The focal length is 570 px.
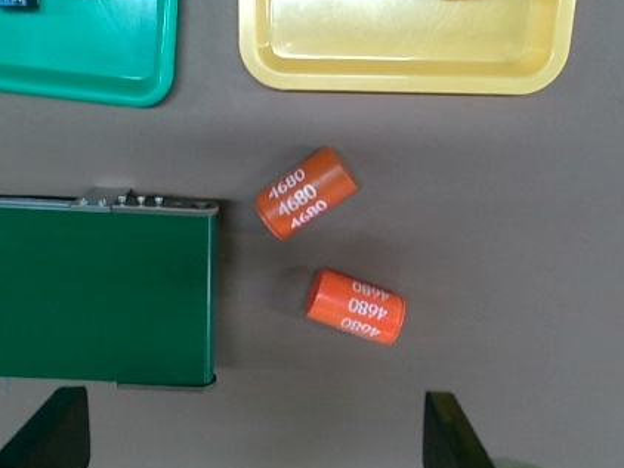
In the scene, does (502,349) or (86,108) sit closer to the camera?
(86,108)

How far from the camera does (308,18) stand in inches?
18.39

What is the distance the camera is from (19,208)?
0.44m

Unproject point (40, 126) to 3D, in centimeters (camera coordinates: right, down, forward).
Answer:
(-23.7, -9.4, 48.8)

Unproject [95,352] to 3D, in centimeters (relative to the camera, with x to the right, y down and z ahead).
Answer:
(-18.1, 9.8, 47.9)

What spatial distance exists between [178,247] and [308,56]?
0.19 m

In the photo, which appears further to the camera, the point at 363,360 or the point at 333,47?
the point at 363,360

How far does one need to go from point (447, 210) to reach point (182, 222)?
0.24 metres

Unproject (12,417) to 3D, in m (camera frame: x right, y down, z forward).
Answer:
(-0.301, 0.184, 0.577)

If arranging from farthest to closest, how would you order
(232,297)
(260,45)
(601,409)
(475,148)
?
1. (601,409)
2. (232,297)
3. (475,148)
4. (260,45)

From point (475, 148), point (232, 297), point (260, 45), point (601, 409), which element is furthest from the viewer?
point (601, 409)

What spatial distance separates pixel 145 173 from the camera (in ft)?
1.65

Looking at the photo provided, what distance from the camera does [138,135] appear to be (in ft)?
1.62

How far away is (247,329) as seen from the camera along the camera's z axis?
0.55 metres

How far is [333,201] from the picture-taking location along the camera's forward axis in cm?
48.7

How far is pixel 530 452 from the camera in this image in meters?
0.60

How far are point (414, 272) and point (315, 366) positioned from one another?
135 millimetres

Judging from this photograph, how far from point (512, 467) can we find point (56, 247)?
19.49 inches

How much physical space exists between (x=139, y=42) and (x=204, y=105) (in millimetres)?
75

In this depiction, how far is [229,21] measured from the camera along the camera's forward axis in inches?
18.37

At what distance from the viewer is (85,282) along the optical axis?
1.513ft

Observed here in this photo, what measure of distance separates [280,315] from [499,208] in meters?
0.23

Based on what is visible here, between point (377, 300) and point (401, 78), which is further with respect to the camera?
point (377, 300)
